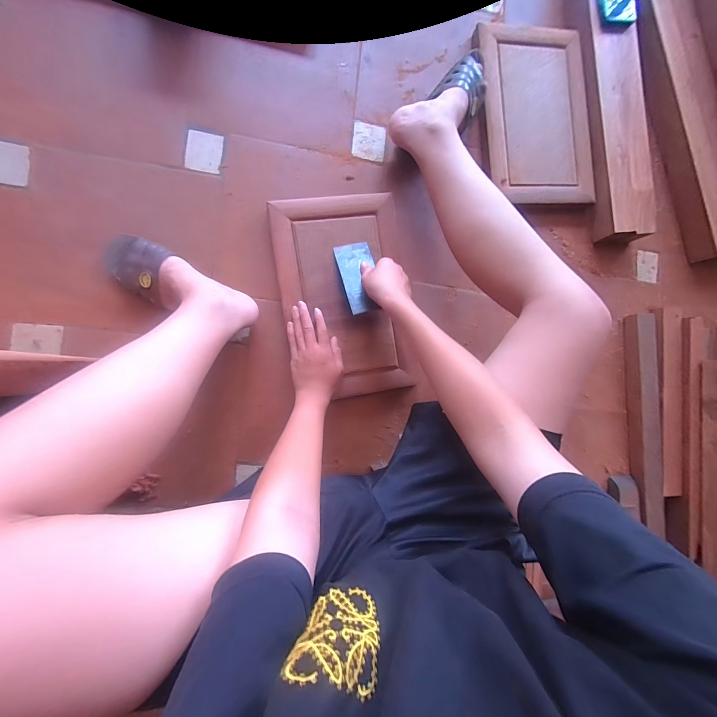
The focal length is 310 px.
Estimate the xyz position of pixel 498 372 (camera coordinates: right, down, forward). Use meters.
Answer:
(0.204, 0.020, 0.455)

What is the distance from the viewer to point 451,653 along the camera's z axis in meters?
0.199

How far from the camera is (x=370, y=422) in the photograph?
2.025 feet

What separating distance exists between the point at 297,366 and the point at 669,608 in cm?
47.4

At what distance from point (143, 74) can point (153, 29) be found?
0.076m

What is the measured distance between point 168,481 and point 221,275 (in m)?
0.374

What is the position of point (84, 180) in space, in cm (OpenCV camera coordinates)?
(-47.3, -30.7, 54.0)

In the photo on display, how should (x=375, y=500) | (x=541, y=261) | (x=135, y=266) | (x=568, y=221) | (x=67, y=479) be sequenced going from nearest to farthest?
(x=67, y=479) → (x=375, y=500) → (x=541, y=261) → (x=135, y=266) → (x=568, y=221)

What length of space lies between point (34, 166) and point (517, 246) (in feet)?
2.619

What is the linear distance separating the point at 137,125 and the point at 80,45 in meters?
0.151

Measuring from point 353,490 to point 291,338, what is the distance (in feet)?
0.892

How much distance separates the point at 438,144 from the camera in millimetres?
519

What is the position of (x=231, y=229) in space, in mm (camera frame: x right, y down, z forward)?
(-232, -236, 572)

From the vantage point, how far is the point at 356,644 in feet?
0.653

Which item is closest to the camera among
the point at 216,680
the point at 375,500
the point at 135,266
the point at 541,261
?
the point at 216,680

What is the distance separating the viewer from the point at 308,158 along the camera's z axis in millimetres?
604

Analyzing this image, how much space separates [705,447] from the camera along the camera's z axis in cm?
65.7

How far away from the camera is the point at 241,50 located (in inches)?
22.98

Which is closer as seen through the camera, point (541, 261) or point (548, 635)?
point (548, 635)

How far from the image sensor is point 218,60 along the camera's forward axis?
57.8 centimetres

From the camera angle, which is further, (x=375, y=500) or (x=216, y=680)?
(x=375, y=500)

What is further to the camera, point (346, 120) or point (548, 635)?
point (346, 120)

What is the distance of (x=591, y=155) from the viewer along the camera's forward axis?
664 millimetres
